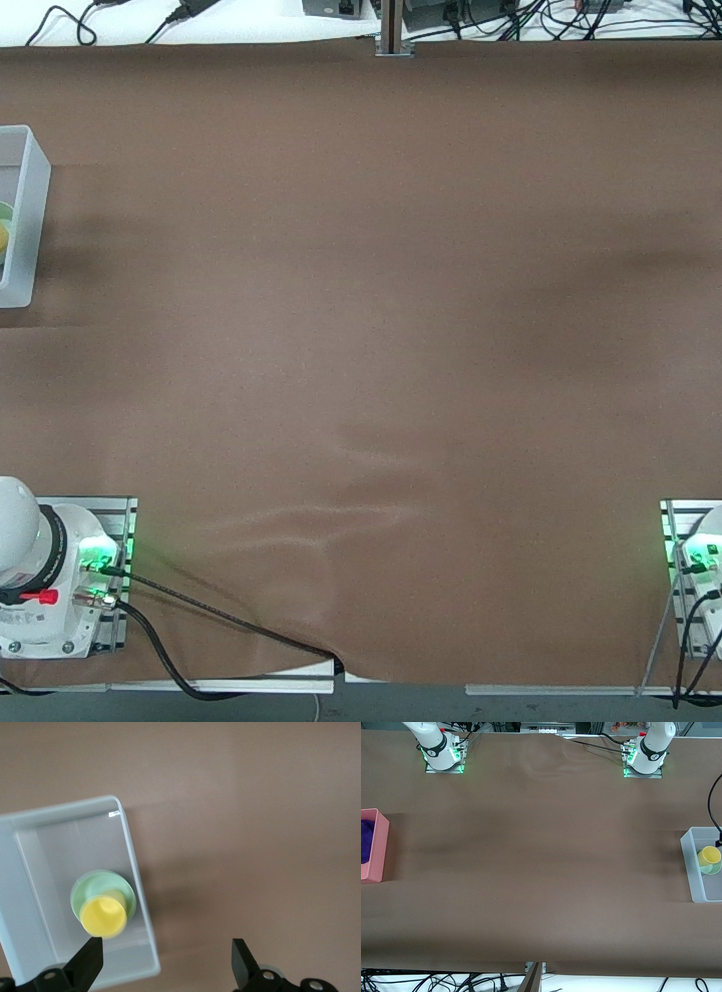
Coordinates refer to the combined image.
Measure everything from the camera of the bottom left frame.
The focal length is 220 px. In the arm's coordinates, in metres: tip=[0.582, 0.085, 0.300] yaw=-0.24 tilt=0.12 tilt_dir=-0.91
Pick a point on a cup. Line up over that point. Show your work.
Cup: pixel (103, 917)
Where the gripper would land: (163, 864)
Error right in the image ≈ -0.115 m
Error up in the image ≈ -0.081 m
Image right, in the arm's axes = (cos(yaw), sin(yaw)) = (cos(-0.24), sin(-0.24)) = (0.971, -0.238)
Image up, in the arm's axes = (-sin(yaw), cos(yaw)) = (0.238, 0.971)
Move = error right · image right + error up · image up = -0.115 · (0.971, -0.238) + (-0.081) · (0.238, 0.971) = (-0.131, -0.051) m
Goal = tip + move = (0.582, 0.085) + (-0.131, -0.051) = (0.451, 0.034) m
Distance to move = √((-0.131)² + (-0.051)²) = 0.141 m
Lined up to begin with (within 0.02 m)? 0.141 ≥ 0.02, so no
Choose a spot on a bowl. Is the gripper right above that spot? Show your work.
Bowl: pixel (96, 886)
Where the gripper would land: (163, 864)
Error right in the image ≈ -0.142 m
Error up in the image ≈ -0.039 m
Image right, in the arm's axes = (cos(yaw), sin(yaw)) = (cos(-0.24), sin(-0.24)) = (0.971, -0.238)
Image up, in the arm's axes = (-sin(yaw), cos(yaw)) = (0.238, 0.971)
Move = error right · image right + error up · image up = -0.142 · (0.971, -0.238) + (-0.039) · (0.238, 0.971) = (-0.147, -0.004) m
Goal = tip + move = (0.582, 0.085) + (-0.147, -0.004) = (0.435, 0.081) m
Distance to move = √((-0.147)² + (-0.004)²) = 0.147 m
Lined up (within 0.02 m)? 0.147 ≥ 0.02, so no
